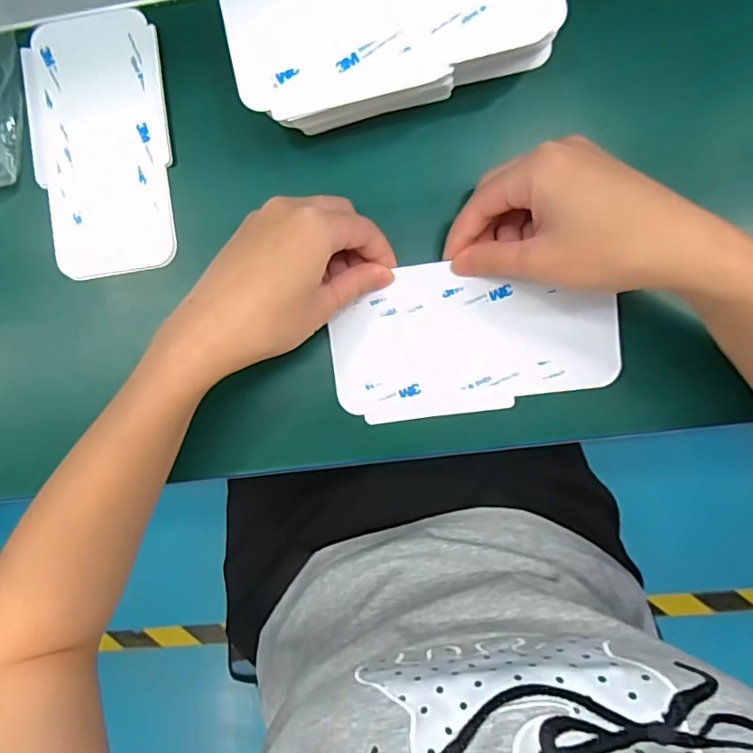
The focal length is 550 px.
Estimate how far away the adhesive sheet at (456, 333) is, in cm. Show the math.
Edge pixels: (330, 354), (619, 319)
Physical size ≈ 17.0 cm
Size in pixels = √((619 − 330)² + (354 − 319)²) = 291 px
Depth = focal length × physical size / size in pixels = 550 × 17.0 / 291 = 32.1 cm
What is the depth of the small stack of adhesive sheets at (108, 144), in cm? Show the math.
Edge pixels: (86, 14), (118, 275)
Physical size ≈ 16.2 cm
Size in pixels = √((118 − 86)² + (275 − 14)²) = 263 px
Depth = focal length × physical size / size in pixels = 550 × 16.2 / 263 = 33.9 cm
